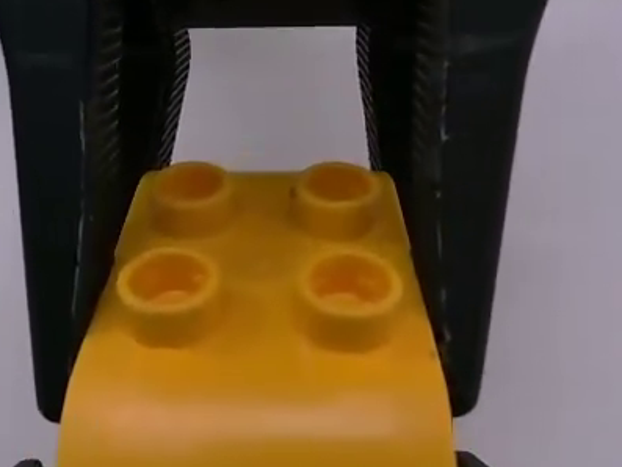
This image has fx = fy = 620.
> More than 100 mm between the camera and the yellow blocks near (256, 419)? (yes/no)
no
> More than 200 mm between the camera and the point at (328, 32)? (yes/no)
yes
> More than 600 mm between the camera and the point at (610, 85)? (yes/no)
no
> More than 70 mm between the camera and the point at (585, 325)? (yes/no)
yes
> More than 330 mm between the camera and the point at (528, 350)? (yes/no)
no
